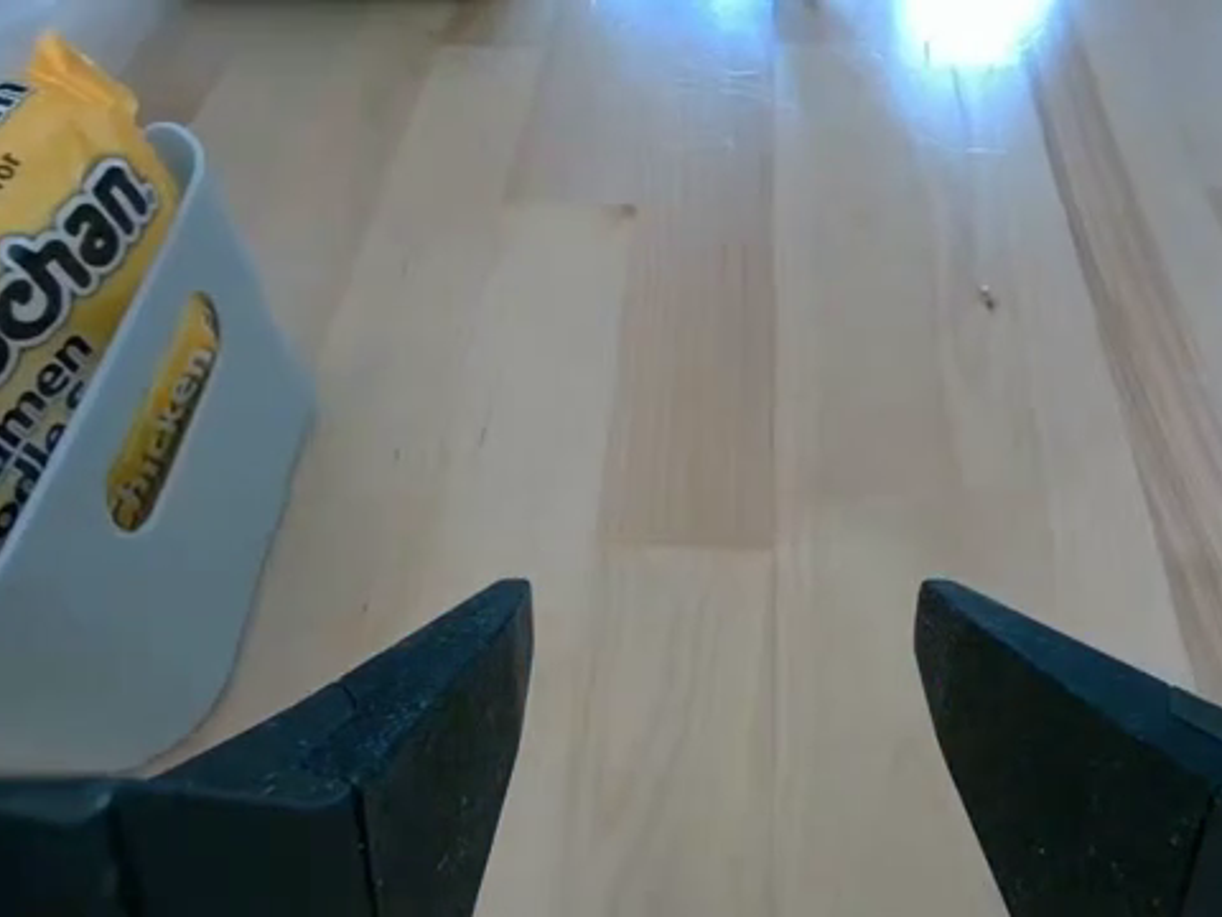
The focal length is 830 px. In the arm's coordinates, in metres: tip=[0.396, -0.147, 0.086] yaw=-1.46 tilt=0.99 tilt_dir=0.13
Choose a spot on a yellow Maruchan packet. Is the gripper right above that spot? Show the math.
Yellow Maruchan packet: pixel (6, 250)
Going straight down, the gripper lands at: (705, 794)
Offset right in the picture: about -0.116 m
Offset up in the picture: about 0.061 m
Picture right, in the arm's axes = (cos(yaw), sin(yaw)) = (cos(-1.46), sin(-1.46)) = (0.111, -0.994)
Picture up, in the arm's axes = (-sin(yaw), cos(yaw)) = (0.994, 0.111)
Move = offset right * picture right + offset up * picture up = -0.116 * (0.111, -0.994) + 0.061 * (0.994, 0.111) = (0.048, 0.122) m
Target = tip + move = (0.396, -0.147) + (0.048, 0.122) = (0.444, -0.025) m
Length of the move = sqrt(0.048^2 + 0.122^2) = 0.131 m
Lined up (within 0.02 m)? 0.131 >= 0.02, so no
